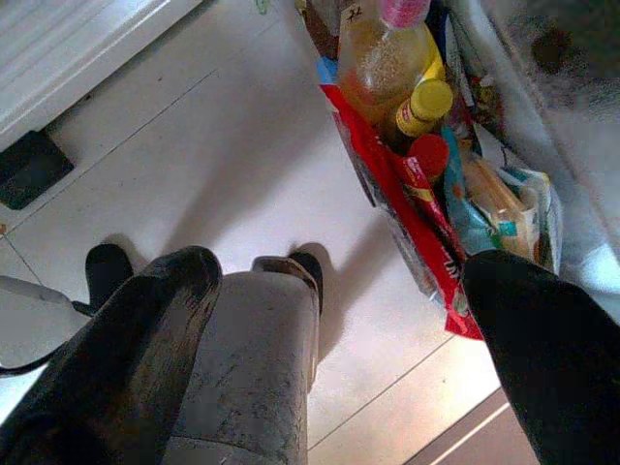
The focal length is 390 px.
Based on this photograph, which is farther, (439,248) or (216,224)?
(216,224)

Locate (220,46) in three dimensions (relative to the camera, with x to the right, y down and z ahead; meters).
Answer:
(-0.142, -0.285, 0.612)

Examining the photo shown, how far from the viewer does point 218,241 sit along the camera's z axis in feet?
2.05

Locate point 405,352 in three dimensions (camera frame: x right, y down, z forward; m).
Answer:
(0.153, 0.201, 0.638)

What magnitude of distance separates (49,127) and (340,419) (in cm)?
66.1

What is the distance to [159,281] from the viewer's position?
0.245ft

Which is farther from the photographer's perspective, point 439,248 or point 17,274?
point 17,274

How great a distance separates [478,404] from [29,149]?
806mm

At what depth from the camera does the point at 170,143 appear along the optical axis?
2.035 feet

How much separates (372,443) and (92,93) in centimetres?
72.1

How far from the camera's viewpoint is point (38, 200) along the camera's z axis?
62.2cm

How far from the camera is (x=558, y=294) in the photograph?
7.2cm

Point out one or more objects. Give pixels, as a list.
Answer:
- red bag [380,163]

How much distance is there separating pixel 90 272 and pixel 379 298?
1.506ft

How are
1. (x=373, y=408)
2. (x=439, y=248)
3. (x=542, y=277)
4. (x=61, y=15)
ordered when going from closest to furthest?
(x=542, y=277)
(x=439, y=248)
(x=61, y=15)
(x=373, y=408)

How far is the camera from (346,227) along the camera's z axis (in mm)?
623

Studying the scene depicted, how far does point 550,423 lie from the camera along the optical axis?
68mm

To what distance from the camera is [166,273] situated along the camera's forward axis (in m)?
0.08
